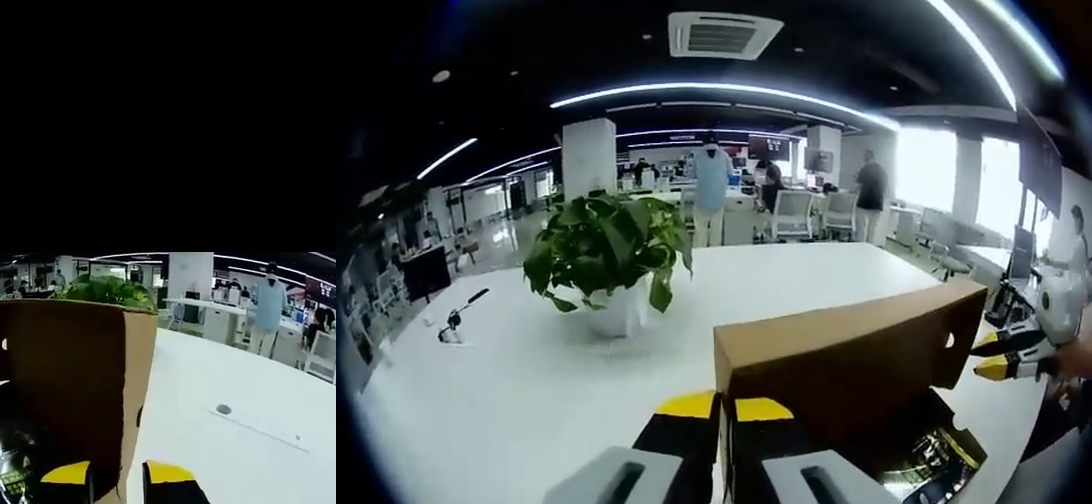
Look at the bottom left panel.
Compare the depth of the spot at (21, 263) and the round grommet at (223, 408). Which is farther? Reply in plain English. The spot at (21, 263), by depth.
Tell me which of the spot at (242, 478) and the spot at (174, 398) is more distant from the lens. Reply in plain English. That's the spot at (174, 398).
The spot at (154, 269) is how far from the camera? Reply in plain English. It's roughly 17.8 feet from the lens.
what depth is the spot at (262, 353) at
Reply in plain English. Depth: 8.2 feet.
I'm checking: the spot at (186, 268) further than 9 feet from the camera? Yes.
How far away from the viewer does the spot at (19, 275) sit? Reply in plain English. Roughly 14.2 feet from the viewpoint.
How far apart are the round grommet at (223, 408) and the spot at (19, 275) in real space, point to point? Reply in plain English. approx 22.3 feet
